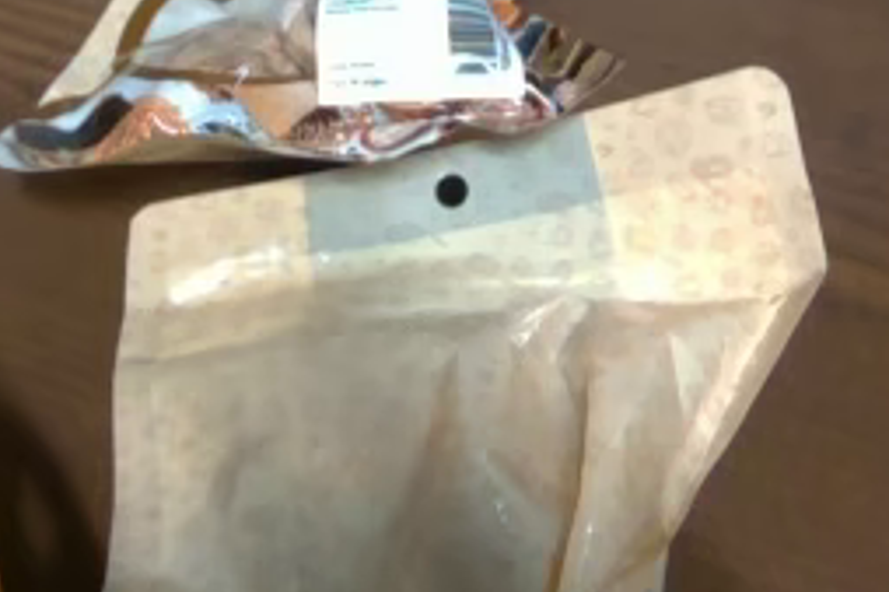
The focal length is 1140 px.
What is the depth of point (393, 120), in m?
0.270
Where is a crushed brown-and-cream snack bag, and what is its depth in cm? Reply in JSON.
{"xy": [313, 33], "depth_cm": 28.7}
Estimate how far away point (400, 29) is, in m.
0.277
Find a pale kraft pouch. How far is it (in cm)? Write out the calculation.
Location: (439, 383)
Endpoints: (117, 413), (743, 413)
Apparent size = 743 - 117 = 626 px
Physical size: about 12.4 cm
Distance from the camera = focal length * physical size / apparent size = 1140 * 12.4 / 626 = 22.6 cm
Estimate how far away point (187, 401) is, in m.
0.234
